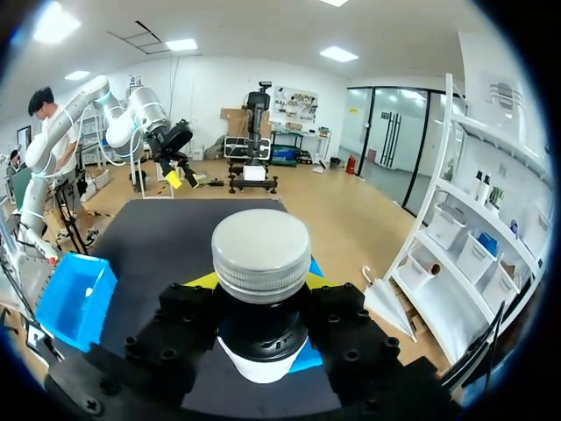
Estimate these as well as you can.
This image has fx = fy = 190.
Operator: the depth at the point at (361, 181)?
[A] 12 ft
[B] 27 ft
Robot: A
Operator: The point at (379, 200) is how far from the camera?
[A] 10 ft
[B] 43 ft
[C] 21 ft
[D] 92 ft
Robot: A
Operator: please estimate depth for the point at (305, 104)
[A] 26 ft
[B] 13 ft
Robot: B
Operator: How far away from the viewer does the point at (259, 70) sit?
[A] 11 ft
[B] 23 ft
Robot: A
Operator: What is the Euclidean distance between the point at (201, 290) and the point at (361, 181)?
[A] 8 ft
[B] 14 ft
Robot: B
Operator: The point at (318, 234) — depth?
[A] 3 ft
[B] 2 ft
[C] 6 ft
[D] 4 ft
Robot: C
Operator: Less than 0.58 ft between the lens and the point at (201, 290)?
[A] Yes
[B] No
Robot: A
